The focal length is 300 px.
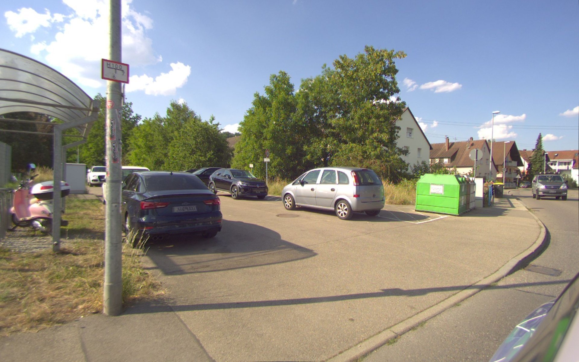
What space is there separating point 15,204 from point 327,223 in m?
7.19

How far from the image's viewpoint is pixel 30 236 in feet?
19.9

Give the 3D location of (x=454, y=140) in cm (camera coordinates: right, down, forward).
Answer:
(3742, -797, 6615)

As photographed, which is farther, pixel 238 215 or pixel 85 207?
pixel 85 207

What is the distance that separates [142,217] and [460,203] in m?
10.4

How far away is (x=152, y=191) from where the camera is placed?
5.45 m

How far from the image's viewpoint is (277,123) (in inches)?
1087

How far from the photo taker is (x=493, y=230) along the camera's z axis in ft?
25.5

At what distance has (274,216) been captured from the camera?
9472 millimetres

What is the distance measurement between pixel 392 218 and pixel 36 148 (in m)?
32.7

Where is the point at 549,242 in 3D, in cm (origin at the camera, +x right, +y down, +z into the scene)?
(632, 148, 717)

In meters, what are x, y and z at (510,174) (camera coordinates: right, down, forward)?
(53.53, -0.67, 71.25)

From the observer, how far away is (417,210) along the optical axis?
11.6 metres

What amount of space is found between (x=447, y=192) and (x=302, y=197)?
212 inches

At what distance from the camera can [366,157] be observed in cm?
2256

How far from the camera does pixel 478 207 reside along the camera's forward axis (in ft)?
43.4

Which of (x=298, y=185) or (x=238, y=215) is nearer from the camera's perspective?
(x=238, y=215)

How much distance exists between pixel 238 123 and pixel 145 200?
24.4 metres

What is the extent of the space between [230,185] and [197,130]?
27.0 metres

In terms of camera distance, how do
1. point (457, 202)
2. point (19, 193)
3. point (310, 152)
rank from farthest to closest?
1. point (310, 152)
2. point (457, 202)
3. point (19, 193)

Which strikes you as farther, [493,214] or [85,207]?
[493,214]

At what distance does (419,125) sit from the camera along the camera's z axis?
44194 mm

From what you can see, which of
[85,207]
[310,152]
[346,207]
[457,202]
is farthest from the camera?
[310,152]
